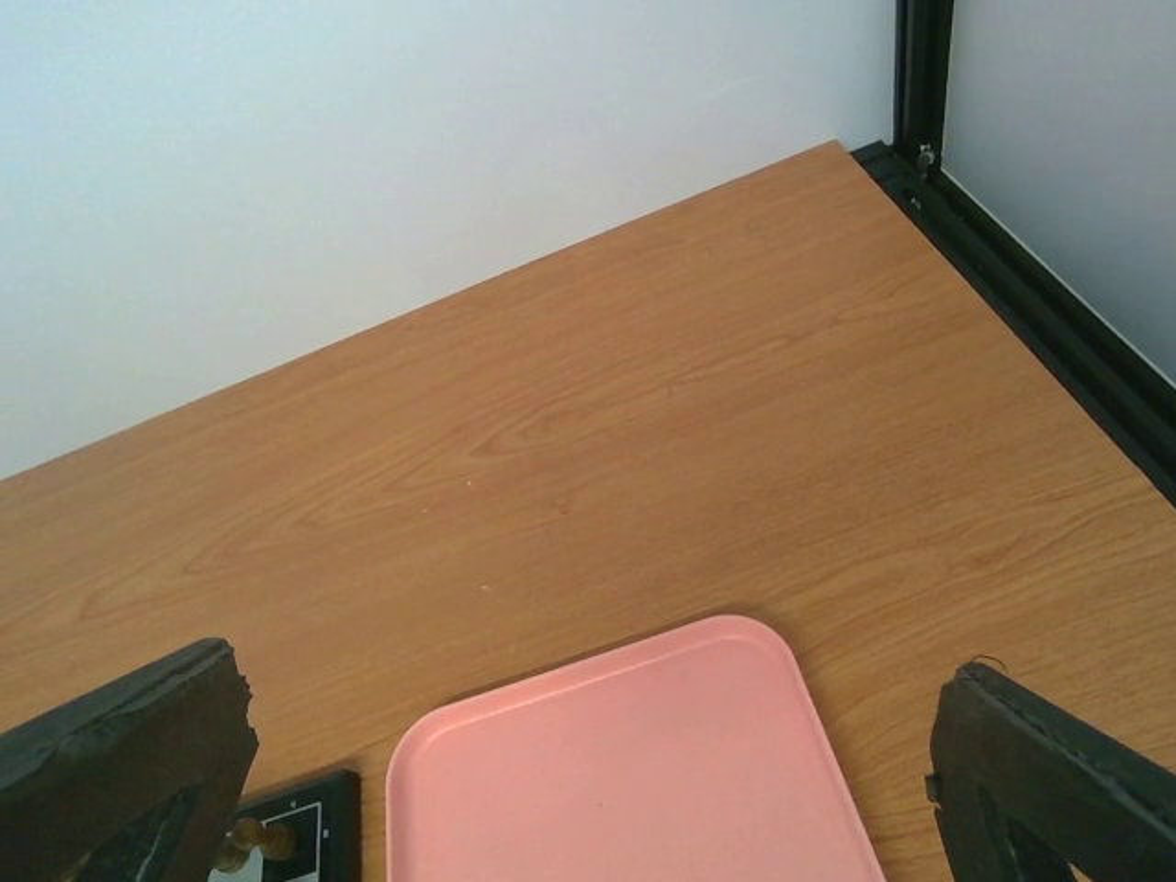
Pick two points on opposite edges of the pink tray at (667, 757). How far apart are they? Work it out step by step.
True size ≈ 22.2 cm
Edges: (397, 748), (829, 748)
Size in the image = 829 - 397 = 432 px
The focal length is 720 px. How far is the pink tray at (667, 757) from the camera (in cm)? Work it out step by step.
Distance from the camera = focal length * true size / size in the image = 720 * 22.2 / 432 = 37.0 cm
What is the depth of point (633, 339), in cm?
53.7
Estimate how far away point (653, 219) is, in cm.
61.8
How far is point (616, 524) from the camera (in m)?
0.44
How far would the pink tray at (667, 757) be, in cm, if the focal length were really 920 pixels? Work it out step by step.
Distance from the camera = focal length * true size / size in the image = 920 * 22.2 / 432 = 47.3 cm
